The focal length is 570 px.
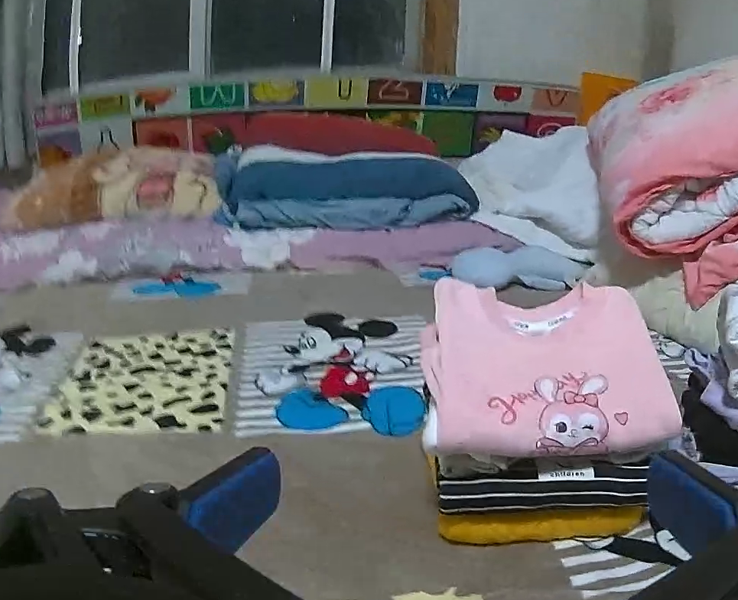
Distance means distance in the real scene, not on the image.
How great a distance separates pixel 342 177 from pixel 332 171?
2.6 centimetres

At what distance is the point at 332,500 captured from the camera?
52.6 cm

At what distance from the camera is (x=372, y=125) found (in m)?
1.550

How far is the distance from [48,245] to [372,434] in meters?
0.971

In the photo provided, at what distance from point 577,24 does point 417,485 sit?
161.2 centimetres

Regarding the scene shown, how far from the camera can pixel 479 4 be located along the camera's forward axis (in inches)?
60.92

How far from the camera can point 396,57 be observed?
1.615m

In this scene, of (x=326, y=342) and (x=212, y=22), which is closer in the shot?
(x=326, y=342)

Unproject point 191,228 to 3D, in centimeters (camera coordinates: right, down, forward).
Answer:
(-39.4, -15.7, 120.9)

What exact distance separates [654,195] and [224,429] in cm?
70.2

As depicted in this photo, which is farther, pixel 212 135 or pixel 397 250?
pixel 212 135

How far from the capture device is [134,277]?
114.1 cm

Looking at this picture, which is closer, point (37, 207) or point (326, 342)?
point (326, 342)

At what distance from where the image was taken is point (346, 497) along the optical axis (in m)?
0.527

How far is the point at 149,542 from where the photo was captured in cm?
7.7

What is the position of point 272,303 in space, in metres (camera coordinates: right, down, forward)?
(-0.173, 0.005, 1.009)

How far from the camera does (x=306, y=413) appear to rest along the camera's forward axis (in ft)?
2.202

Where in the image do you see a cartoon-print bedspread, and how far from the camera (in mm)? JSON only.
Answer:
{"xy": [157, 381], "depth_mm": 750}
